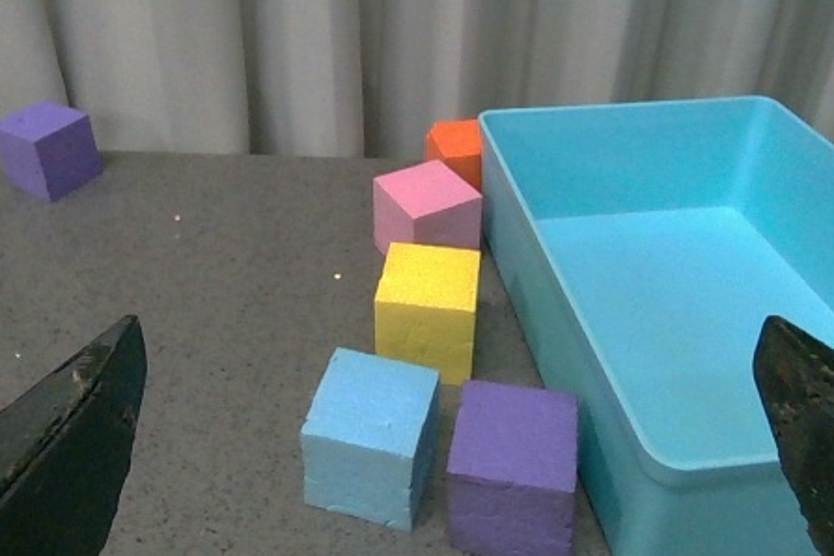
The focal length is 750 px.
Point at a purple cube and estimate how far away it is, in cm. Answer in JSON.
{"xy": [512, 459], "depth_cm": 34.3}
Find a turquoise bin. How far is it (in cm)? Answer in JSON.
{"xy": [653, 226], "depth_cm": 60.3}
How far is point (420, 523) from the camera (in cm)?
38.0
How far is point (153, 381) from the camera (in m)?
0.465
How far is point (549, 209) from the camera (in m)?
0.610
